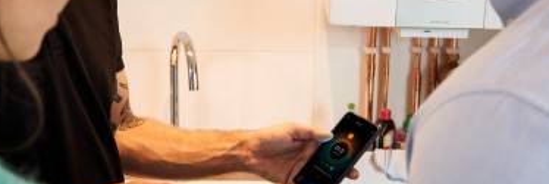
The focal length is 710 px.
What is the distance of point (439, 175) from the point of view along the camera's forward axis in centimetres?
53

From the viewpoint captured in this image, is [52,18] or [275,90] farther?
[275,90]

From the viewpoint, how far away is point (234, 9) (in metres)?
1.47

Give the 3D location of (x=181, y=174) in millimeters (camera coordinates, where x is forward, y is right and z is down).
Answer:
(1093, -142, 125)

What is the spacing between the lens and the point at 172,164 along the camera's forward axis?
1083mm

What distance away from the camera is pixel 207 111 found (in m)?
1.56

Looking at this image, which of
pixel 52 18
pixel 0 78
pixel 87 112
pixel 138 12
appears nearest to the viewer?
pixel 52 18

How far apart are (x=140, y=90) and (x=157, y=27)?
149mm

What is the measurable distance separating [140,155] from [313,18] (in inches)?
21.5

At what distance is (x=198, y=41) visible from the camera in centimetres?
150

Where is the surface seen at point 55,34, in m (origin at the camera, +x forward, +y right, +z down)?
(0.90, -0.27, -0.07)

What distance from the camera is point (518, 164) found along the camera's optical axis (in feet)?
1.59

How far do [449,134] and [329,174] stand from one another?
0.54 meters

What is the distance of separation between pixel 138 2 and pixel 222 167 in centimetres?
52

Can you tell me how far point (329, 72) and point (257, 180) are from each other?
0.28 meters

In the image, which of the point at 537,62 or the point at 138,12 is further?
the point at 138,12

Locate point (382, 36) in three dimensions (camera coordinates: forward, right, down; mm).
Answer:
(1474, 226, -117)

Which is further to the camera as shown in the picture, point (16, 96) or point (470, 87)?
point (16, 96)

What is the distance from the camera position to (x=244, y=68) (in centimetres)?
152

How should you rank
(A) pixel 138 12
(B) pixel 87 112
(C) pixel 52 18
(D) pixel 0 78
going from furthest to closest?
(A) pixel 138 12, (B) pixel 87 112, (D) pixel 0 78, (C) pixel 52 18

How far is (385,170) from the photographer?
153 centimetres

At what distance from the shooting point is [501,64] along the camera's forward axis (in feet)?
1.67

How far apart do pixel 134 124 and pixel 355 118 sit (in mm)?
345
